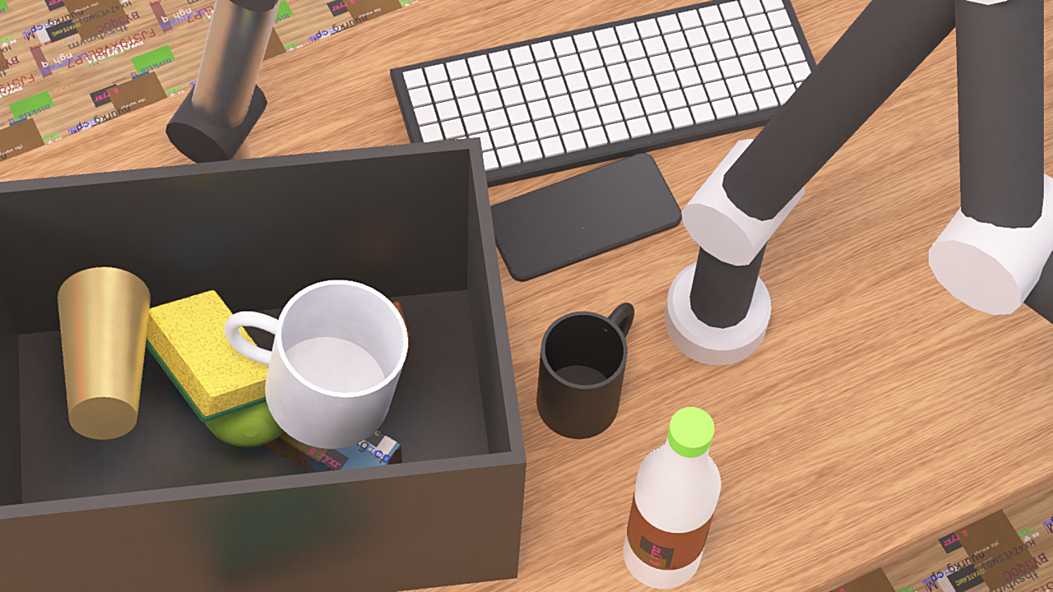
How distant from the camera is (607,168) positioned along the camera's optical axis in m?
1.794

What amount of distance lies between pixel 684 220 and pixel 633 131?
247 millimetres

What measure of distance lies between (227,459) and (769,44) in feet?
1.939

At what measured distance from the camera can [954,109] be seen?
6.047 ft

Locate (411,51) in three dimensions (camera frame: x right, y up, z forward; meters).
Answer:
(-0.100, 0.212, 1.854)

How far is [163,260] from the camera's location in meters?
1.635

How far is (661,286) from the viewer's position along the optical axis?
5.749 feet

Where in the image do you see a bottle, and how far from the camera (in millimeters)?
[673, 504], 1496 millimeters

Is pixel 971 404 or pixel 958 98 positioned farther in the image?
pixel 971 404

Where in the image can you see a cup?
[103, 349]

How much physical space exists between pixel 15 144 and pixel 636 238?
1.130 metres

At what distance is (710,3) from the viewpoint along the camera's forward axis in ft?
6.137

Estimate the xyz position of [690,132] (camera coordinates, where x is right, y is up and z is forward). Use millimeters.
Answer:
(139, 138, 1807)

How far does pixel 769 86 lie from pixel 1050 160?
0.247 m

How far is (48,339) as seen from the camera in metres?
1.708

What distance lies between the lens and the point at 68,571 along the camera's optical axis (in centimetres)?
150.0

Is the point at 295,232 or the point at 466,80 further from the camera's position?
the point at 466,80

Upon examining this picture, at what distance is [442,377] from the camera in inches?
67.06
